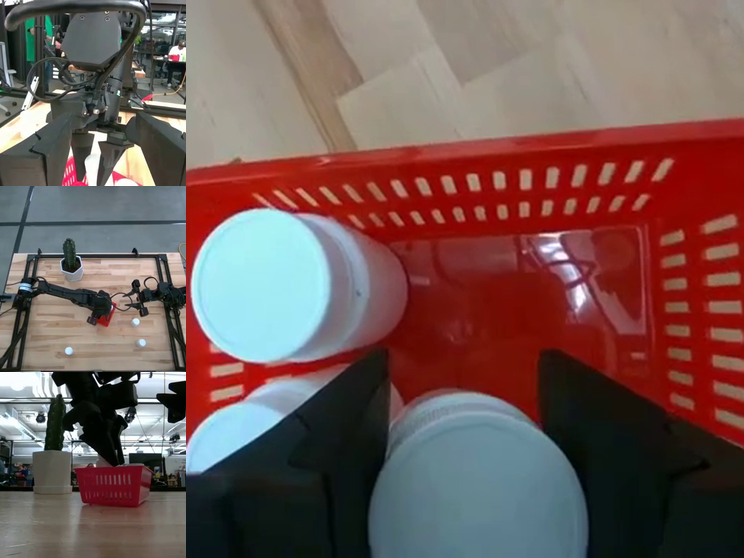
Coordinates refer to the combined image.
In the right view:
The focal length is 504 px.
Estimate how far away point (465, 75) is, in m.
0.18
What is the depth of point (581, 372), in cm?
9.2
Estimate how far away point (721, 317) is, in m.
0.13
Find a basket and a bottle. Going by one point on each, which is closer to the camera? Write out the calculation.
Basket: at (725, 310), depth ≈ 12.8 cm
Bottle: at (479, 481), depth ≈ 7.5 cm
Depths: 7.5 < 12.8
Answer: bottle
